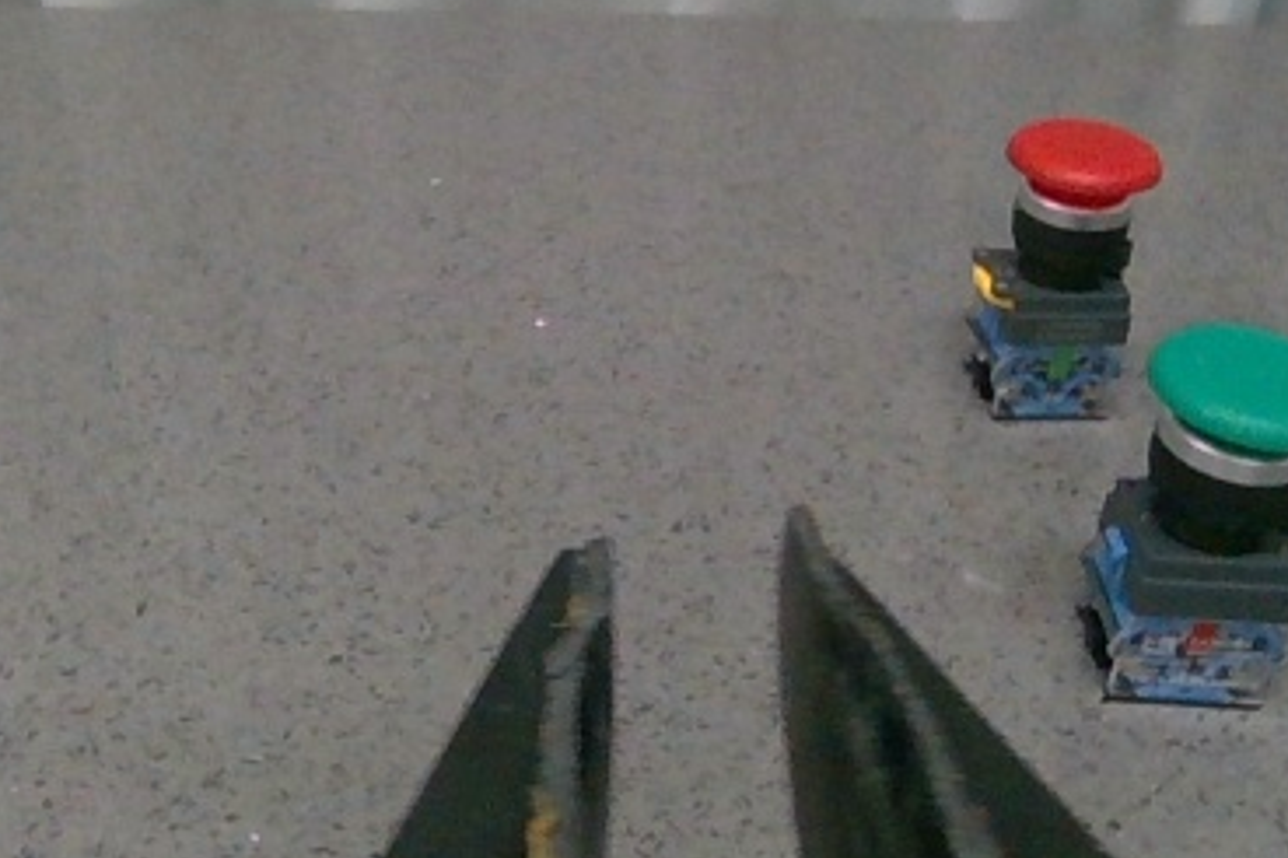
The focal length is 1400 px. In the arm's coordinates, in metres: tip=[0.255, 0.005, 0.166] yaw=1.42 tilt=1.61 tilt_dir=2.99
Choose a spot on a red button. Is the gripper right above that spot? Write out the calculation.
Red button: at (1083, 162)
Where the gripper would land: below the image
Error right in the image ≈ 0.130 m
Error up in the image ≈ 0.243 m
Image right, in the arm's axes = (cos(yaw), sin(yaw)) = (cos(1.42), sin(1.42)) = (0.150, 0.989)
Image up, in the arm's axes = (-sin(yaw), cos(yaw)) = (-0.989, 0.150)
Move = error right × image right + error up × image up = 0.130 × (0.150, 0.989) + 0.243 × (-0.989, 0.150) = (-0.221, 0.165) m
New position = tip + move = (0.255, 0.005) + (-0.221, 0.165) = (0.034, 0.170) m
Length of the move = √((-0.221)² + 0.165²) = 0.276 m
Lined up (within 0.02 m)? 0.276 ≥ 0.02, so no
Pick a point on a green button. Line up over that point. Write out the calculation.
Green button: at (1254, 390)
Where the gripper would land: below the image
Error right in the image ≈ 0.130 m
Error up in the image ≈ 0.144 m
Image right, in the arm's axes = (cos(yaw), sin(yaw)) = (cos(1.42), sin(1.42)) = (0.150, 0.989)
Image up, in the arm's axes = (-sin(yaw), cos(yaw)) = (-0.989, 0.150)
Move = error right × image right + error up × image up = 0.130 × (0.150, 0.989) + 0.144 × (-0.989, 0.150) = (-0.123, 0.150) m
New position = tip + move = (0.255, 0.005) + (-0.123, 0.150) = (0.132, 0.155) m
Length of the move = √((-0.123)² + 0.150²) = 0.194 m
Lined up already (within 0.02 m)? 0.194 ≥ 0.02, so no
